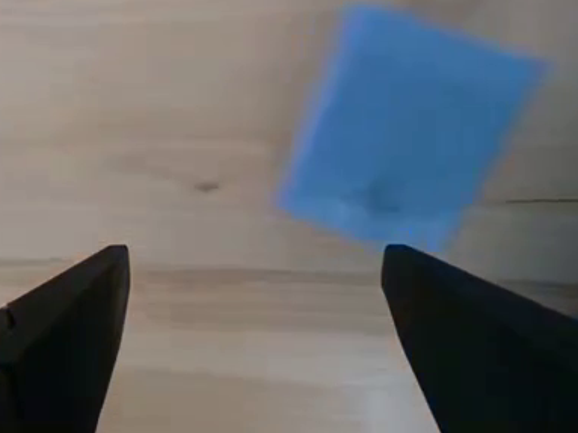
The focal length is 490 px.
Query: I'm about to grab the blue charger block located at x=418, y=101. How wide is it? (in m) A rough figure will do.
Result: 0.04
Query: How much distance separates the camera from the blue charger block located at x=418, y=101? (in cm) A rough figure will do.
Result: 11
